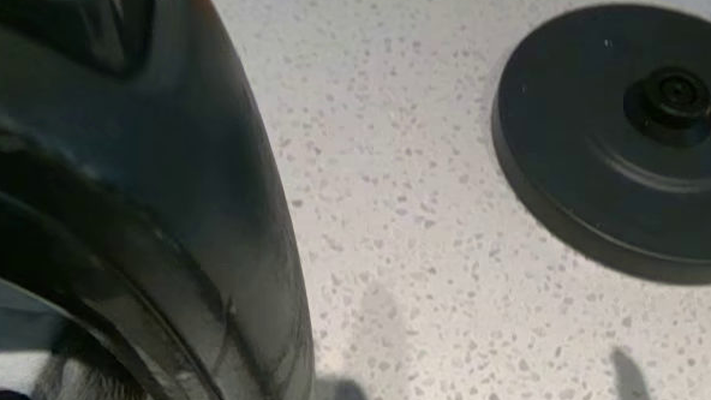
<question>How far off is the surface at <269, 75> from the surface at <677, 100>?
1: 32.1 cm
2: 17.1 cm</question>
<answer>2</answer>
<question>Please tell me the depth of the surface at <269, 75> as seen from the camera.
1: 73.8 cm
2: 33.7 cm</question>
<answer>2</answer>
<question>how far away is the surface at <357, 231> from the camera in this shot
1: 29.5 cm
2: 5.7 cm
3: 9.8 cm
4: 17.0 cm</question>
<answer>1</answer>
